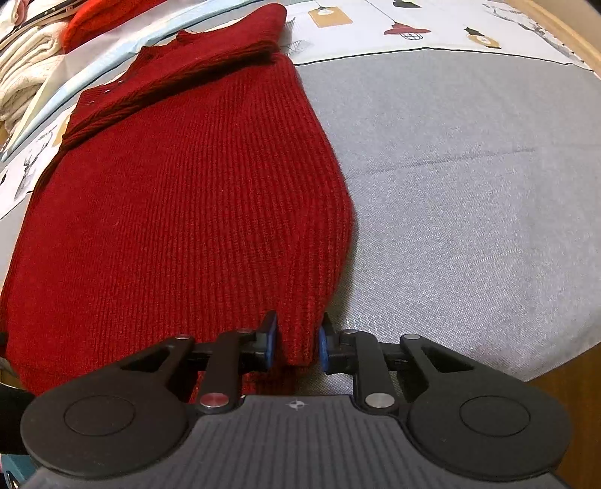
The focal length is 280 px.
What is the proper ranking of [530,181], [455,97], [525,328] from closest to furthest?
[525,328]
[530,181]
[455,97]

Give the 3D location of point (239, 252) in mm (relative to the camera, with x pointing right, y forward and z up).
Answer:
(-42, 194, 1)

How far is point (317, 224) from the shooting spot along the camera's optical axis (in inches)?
6.69

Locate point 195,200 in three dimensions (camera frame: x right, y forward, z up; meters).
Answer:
(-0.087, 0.223, 0.045)

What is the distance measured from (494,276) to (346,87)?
0.239 m

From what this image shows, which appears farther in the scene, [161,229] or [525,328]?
[161,229]

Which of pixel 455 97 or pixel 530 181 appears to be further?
pixel 455 97

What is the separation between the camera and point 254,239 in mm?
195

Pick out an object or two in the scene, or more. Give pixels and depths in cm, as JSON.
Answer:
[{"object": "grey cloth", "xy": [470, 206], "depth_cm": 18.1}]

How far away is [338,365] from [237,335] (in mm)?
37

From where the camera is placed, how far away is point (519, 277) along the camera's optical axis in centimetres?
15.1

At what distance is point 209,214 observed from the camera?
0.699ft

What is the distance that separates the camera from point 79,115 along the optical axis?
36.1cm

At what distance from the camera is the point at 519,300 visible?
0.146 metres

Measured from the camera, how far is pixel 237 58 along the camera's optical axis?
290mm

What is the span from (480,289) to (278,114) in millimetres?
227

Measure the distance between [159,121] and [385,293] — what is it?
0.324m

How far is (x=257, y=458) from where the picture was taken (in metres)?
0.041
